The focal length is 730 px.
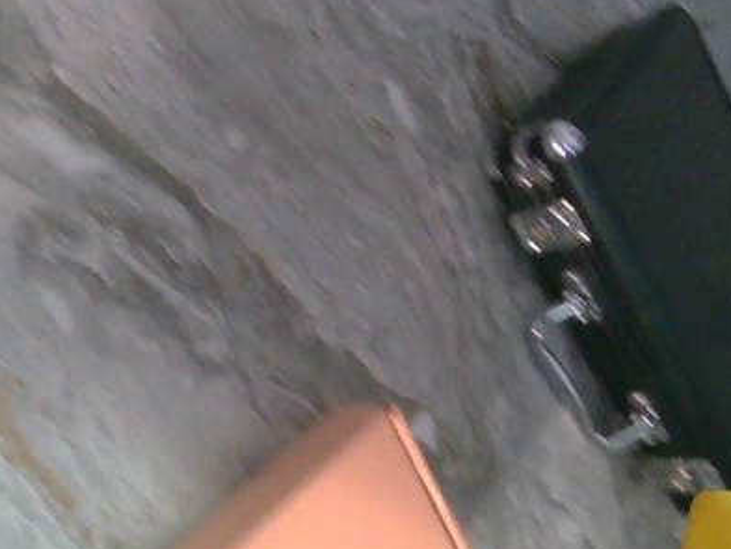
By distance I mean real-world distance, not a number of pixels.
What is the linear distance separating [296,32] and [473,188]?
142mm

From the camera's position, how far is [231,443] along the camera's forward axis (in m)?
0.316

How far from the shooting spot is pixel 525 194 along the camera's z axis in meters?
0.428

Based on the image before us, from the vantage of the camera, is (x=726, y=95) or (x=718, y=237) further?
(x=726, y=95)

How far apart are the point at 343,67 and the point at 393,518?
22.9cm

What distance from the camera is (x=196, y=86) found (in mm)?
330

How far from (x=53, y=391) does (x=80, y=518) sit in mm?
49

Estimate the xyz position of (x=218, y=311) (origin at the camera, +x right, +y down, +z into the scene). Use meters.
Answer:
(-0.066, 0.016, 0.321)

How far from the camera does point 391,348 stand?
38.3 cm

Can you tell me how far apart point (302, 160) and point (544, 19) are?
251 millimetres

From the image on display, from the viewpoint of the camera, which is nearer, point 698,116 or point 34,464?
point 34,464

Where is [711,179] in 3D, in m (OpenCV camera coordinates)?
(0.225, -0.062, 0.494)

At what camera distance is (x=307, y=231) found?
0.359 m

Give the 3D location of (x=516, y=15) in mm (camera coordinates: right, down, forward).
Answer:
(100, -174, 497)

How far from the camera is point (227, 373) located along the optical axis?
0.320 metres

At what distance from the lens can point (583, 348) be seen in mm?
483

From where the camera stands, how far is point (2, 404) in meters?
0.258

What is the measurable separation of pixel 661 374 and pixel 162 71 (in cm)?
33.2

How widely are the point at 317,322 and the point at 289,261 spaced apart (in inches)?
1.30

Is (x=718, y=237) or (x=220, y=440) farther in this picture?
(x=718, y=237)

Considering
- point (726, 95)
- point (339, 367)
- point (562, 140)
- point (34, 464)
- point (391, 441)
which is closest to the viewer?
point (34, 464)

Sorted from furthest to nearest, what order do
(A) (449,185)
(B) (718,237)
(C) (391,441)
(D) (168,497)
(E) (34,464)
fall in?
1. (B) (718,237)
2. (A) (449,185)
3. (C) (391,441)
4. (D) (168,497)
5. (E) (34,464)

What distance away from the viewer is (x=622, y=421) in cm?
48.6
